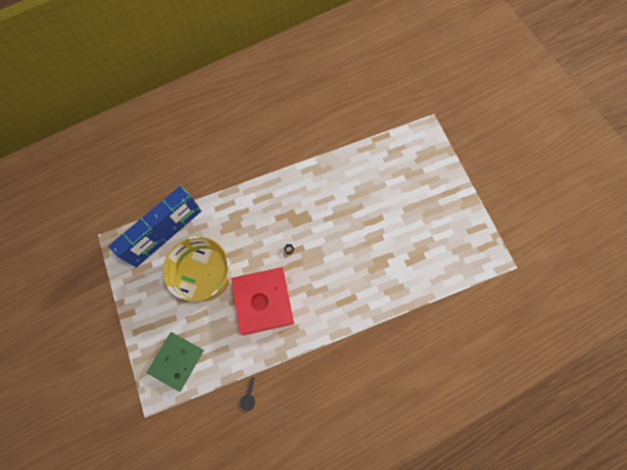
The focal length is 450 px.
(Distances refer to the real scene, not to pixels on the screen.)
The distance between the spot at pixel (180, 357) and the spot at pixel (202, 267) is 14.7 cm.
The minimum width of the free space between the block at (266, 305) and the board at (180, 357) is 6.5 cm.
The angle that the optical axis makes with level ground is 73 deg.
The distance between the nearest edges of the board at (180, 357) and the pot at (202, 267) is 5.7 cm.
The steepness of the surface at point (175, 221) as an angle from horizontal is 90 deg.
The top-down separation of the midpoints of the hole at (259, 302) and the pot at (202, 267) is 11.0 cm.
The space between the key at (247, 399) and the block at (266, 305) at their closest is 6.6 cm.
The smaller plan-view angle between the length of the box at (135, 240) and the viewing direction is 48 deg.
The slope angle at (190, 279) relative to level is 0 deg.
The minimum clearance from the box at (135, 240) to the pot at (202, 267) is 3.8 cm.
